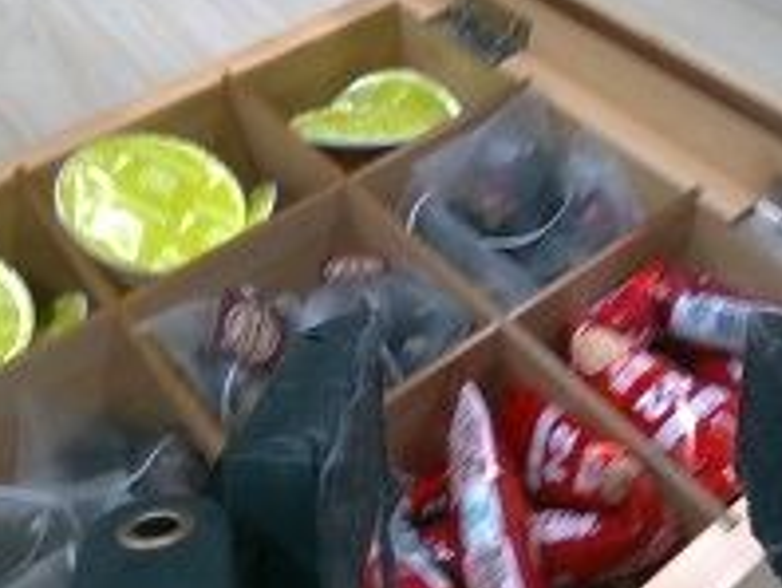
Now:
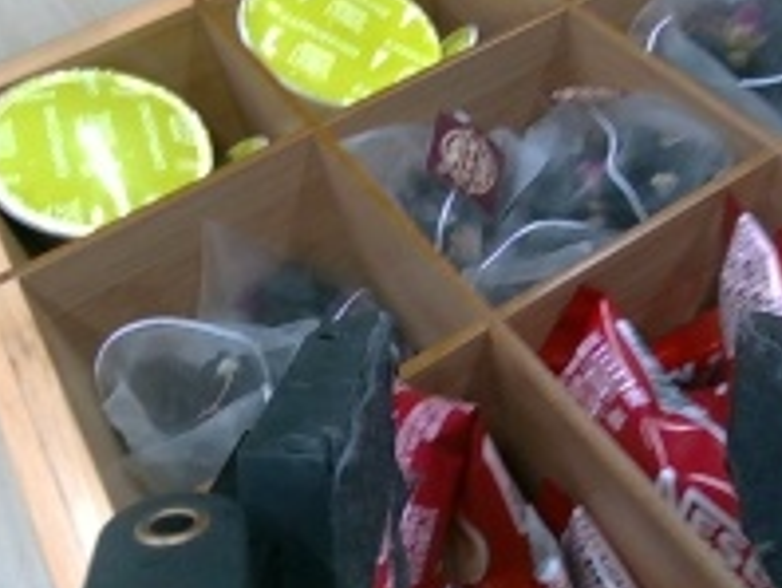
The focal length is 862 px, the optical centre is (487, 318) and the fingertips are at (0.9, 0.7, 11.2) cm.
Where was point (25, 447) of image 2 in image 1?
out of view
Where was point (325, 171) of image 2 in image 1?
[130, 339]
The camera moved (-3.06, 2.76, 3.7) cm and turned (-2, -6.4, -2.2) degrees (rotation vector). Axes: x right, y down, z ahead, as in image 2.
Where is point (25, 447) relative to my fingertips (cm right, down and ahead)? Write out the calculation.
In image 1: out of view, so can't triangulate
Depth ~ 14.4 cm
Right of the camera = (x - centre x) * depth / focal length = (25 - 487) * 14.4 / 862 = -7.7 cm
Down from the camera = (y - centre y) * depth / focal length = (447 - 318) * 14.4 / 862 = 2.2 cm
Offset = (right, down, depth) - fingertips = (-7.7, 2.2, 14.4) - (0.9, 0.7, 11.2) = (-8.6, 1.5, 3.2) cm
Would the fingertips close on that exact spot? no
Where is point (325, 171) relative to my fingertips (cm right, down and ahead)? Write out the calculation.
In image 1: (130, 339)
Lens distortion: small
Without the rotation = (130, 339) rotated by (2, 6.4, 2.2) degrees = (238, 297)
Disparity in y = 297 - 171 = 126 px
Pixels from centre = 297 - 318 = -21 px
Depth = (focal length * move down - pixels from centre * move ahead) / disparity = (862 * 2.76 - (-21) * 3.7) / 126 = (2379.12 - (-77.7)) / 126 = 2456.82 / 126 = 19.5 cm
Right of the camera = (x - centre x) * depth / focal length = (325 - 487) * 19.5 / 862 = -3.7 cm
Down from the camera = (y - centre y) * depth / focal length = (171 - 318) * 19.5 / 862 = -3.3 cm
Offset = (right, down, depth) - fingertips = (-3.7, -3.3, 19.5) - (0.9, 0.7, 11.2) = (-4.6, -4.0, 8.3) cm
Would the fingertips close on that exact spot? no
